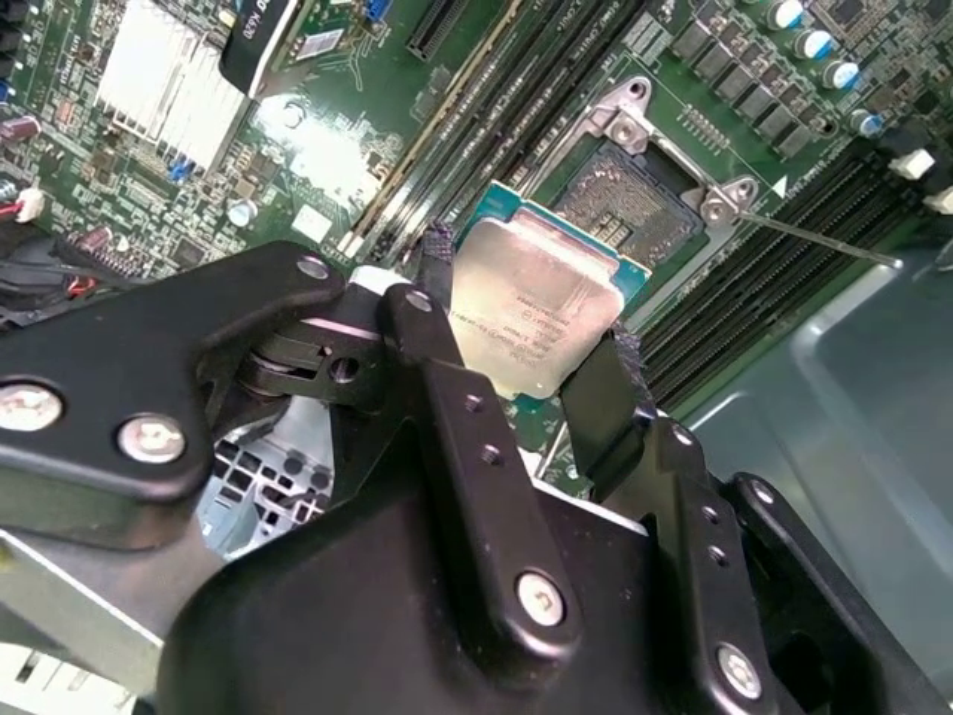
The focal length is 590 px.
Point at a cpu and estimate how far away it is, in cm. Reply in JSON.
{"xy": [544, 298], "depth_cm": 14.3}
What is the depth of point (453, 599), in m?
0.064
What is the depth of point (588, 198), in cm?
22.3
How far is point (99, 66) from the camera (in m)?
0.212
